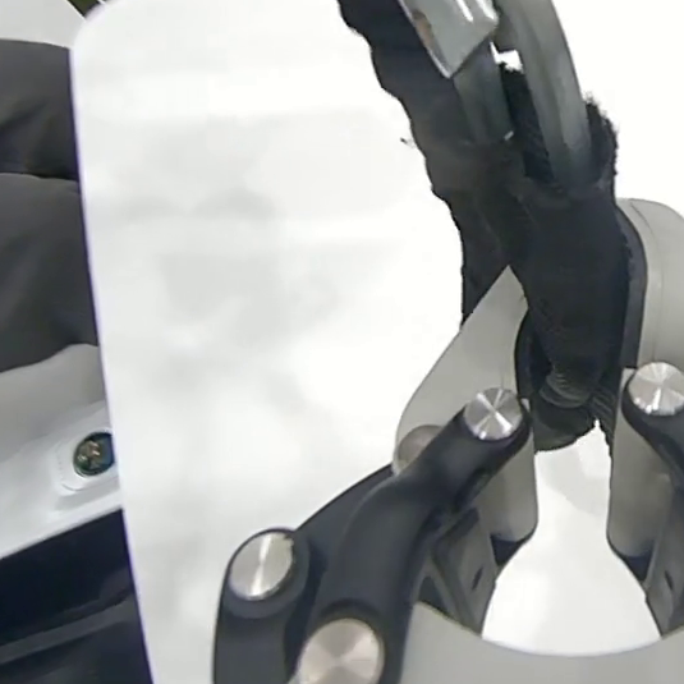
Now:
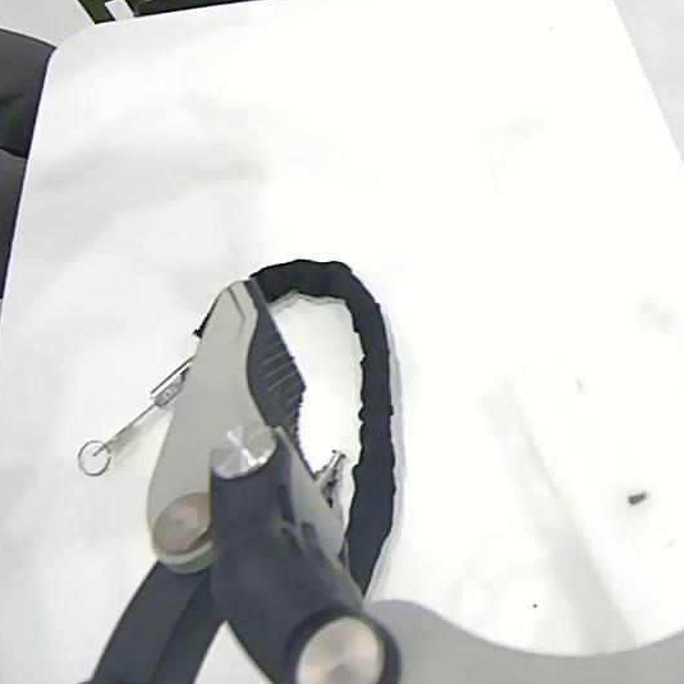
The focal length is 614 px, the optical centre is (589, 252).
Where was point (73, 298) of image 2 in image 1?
[190, 316]
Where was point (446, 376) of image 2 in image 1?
hidden
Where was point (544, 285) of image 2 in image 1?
out of view
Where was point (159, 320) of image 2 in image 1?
[306, 321]
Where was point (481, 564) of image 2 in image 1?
out of view
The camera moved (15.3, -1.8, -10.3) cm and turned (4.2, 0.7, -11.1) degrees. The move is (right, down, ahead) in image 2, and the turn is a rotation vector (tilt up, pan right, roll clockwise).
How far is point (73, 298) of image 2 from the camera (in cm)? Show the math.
Same point in image 1: (190, 316)
Lens distortion: too large to triangulate
Depth by eye ≈ 48.8 cm
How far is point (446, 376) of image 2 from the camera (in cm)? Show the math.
Same point in image 1: hidden, so can't triangulate
Depth by eye ≈ 48.2 cm
